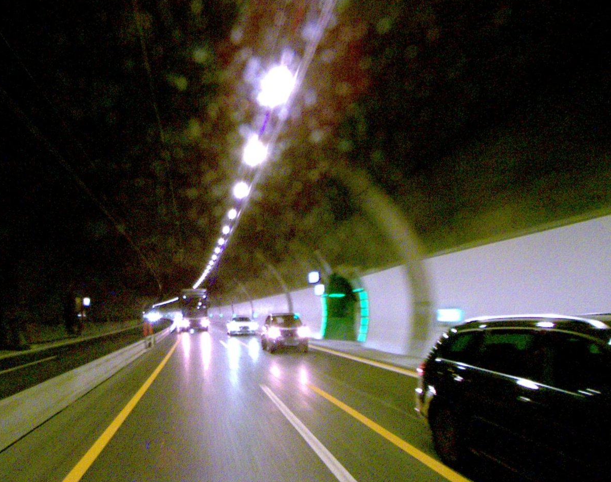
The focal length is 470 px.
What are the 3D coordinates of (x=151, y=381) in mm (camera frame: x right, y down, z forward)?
(-3854, 3463, 10896)

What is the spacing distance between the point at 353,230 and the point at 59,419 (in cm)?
1351

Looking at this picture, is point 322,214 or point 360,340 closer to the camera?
point 322,214

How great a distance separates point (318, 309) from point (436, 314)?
44.5 feet

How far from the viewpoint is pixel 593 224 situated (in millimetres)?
9274

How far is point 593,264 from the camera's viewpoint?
9.48m

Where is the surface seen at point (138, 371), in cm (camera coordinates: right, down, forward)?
(-493, 379, 1283)

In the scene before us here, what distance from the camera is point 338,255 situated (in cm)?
2142

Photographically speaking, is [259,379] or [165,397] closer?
[165,397]

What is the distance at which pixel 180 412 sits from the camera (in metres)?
7.38

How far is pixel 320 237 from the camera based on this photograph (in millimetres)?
21955

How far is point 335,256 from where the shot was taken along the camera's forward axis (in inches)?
857

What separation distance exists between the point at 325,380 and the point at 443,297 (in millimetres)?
4722

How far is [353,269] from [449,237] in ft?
25.3

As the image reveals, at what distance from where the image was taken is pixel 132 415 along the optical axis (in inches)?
277

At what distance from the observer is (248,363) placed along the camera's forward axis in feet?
50.1

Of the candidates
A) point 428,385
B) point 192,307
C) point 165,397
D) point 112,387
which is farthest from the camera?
point 192,307

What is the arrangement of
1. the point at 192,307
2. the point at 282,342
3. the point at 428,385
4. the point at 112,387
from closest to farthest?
1. the point at 428,385
2. the point at 112,387
3. the point at 282,342
4. the point at 192,307

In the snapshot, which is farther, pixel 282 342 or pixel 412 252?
pixel 282 342

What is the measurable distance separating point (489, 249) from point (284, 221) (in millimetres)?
12928

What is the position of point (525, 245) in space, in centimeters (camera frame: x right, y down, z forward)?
(432, 17, 1094)

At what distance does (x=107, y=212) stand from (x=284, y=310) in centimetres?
1786

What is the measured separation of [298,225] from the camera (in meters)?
22.7
